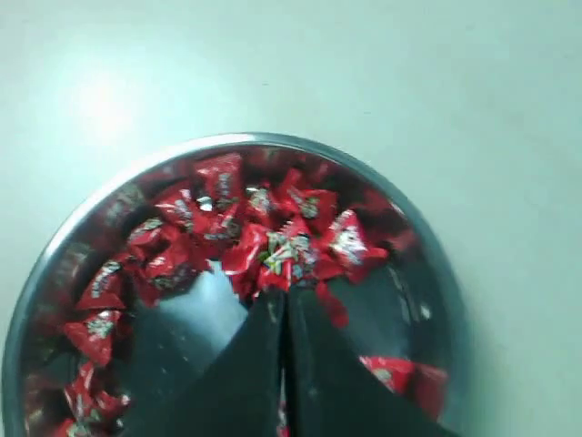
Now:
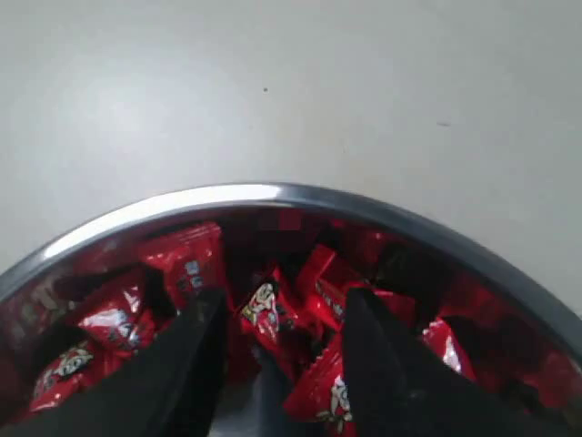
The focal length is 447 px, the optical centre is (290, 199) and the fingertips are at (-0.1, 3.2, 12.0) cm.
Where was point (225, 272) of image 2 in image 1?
[241, 180]
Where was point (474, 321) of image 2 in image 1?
[368, 210]
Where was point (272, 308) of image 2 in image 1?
[264, 199]
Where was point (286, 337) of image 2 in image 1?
[271, 213]
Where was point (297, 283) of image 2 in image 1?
[279, 188]
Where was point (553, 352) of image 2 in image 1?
[407, 228]
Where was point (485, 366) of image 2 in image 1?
[371, 234]
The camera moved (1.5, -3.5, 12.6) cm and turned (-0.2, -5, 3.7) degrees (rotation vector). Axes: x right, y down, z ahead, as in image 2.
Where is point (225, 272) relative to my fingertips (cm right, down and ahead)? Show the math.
Same point in image 1: (241, 180)
Lens distortion: small
Corrected for the turn = (241, 180) rotated by (0.2, 5, -3.7) degrees = (279, 180)
Shift in y = 180 - 272 = -92 px
Pixels from centre = 180 - 199 = -19 px
Depth = (focal length * move down - pixels from centre * move ahead) / shift = (447 * (-3.5) - (-19) * 12.6) / (-92) = (-1564.5 - (-239.4)) / (-92) = -1325.1 / (-92) = 14.4 cm
Right of the camera = (x - centre x) * depth / focal length = (225 - 290) * 14.4 / 447 = -2.1 cm
Down from the camera = (y - centre y) * depth / focal length = (272 - 199) * 14.4 / 447 = 2.4 cm
From the fingertips = (right, down, depth) - fingertips = (-2.1, 2.4, 14.4) - (-0.1, 3.2, 12.0) = (-2.0, -0.8, 2.4) cm
Is that point where the fingertips would close? no
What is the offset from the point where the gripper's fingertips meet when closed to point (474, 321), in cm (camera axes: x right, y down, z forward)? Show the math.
Same point in image 1: (368, 210)
Lens distortion: small
Corrected for the turn = (368, 210) rotated by (0.2, 5, -3.7) degrees = (409, 202)
Shift in y = 202 - 321 = -119 px
Pixels from centre = 202 - 199 = 3 px
Depth = (focal length * move down - pixels from centre * move ahead) / shift = (447 * (-3.5) - 3 * 12.6) / (-119) = (-1564.5 - 37.8) / (-119) = -1602.3 / (-119) = 13.5 cm
Right of the camera = (x - centre x) * depth / focal length = (474 - 290) * 13.5 / 447 = 5.6 cm
Down from the camera = (y - centre y) * depth / focal length = (321 - 199) * 13.5 / 447 = 3.7 cm
From the fingertips = (right, down, depth) - fingertips = (5.6, 3.7, 13.5) - (-0.1, 3.2, 12.0) = (5.7, 0.5, 1.5) cm
Is that point where the fingertips would close? no
